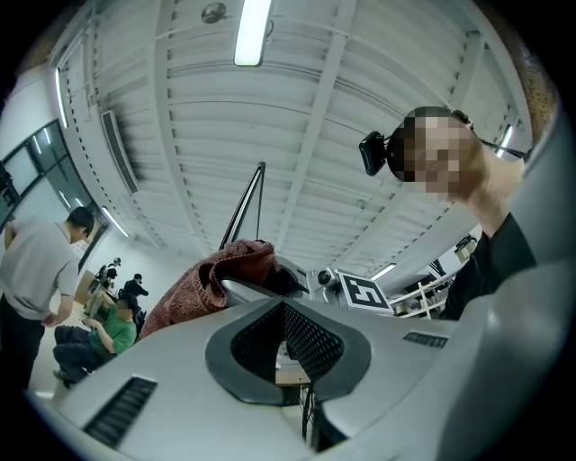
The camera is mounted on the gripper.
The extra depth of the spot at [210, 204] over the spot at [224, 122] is 90 cm.
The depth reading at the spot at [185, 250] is 341 cm.
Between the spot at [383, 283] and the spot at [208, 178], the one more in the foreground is the spot at [208, 178].
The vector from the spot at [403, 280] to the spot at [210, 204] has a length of 557 cm.
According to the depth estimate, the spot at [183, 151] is 134 cm from the camera.
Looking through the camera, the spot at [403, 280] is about 338 cm away.
